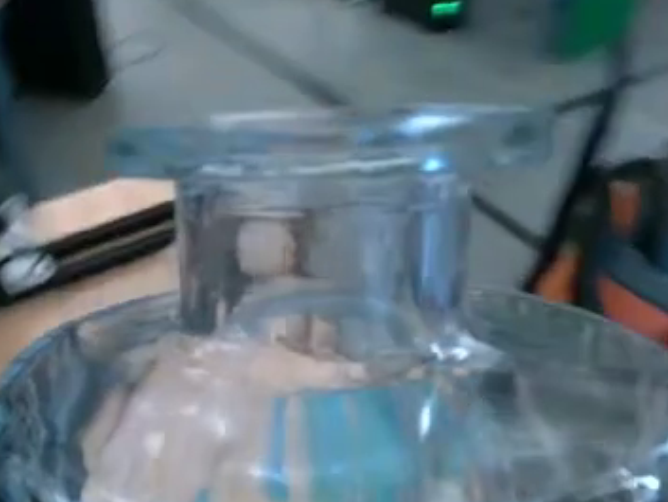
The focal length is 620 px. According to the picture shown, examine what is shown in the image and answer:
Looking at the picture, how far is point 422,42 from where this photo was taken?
335.9 centimetres

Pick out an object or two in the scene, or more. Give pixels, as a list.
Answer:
- clear vase (356, 417)

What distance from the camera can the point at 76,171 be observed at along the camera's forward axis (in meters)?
2.351

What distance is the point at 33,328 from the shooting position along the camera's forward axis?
26.90 inches

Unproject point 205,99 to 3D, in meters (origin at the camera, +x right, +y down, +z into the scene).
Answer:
(-0.600, -0.699, 2.826)

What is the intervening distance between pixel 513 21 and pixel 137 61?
6.573 ft

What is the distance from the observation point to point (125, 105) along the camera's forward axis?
2.751 m

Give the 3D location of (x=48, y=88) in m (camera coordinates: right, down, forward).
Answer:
(-1.342, -0.769, 2.763)

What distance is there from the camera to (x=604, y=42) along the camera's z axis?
331.6 cm

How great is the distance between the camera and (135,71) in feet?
9.886

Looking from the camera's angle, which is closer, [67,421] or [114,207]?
[67,421]

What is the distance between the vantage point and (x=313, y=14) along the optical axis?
3615 millimetres

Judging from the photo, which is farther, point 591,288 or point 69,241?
point 591,288

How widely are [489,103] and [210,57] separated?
4.508 feet

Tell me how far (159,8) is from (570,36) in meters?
2.242

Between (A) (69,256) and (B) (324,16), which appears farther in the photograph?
(B) (324,16)

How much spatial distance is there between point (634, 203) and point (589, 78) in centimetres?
182.3

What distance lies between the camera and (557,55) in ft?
10.700
